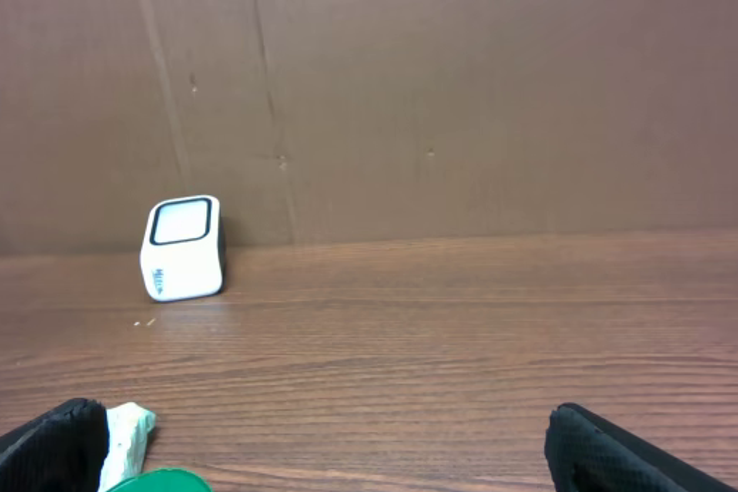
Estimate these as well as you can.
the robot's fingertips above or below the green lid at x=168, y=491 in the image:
above
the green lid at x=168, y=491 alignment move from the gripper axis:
left 3 inches / down 4 inches
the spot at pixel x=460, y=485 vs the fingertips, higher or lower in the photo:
lower
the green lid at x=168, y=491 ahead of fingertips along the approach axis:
3 inches
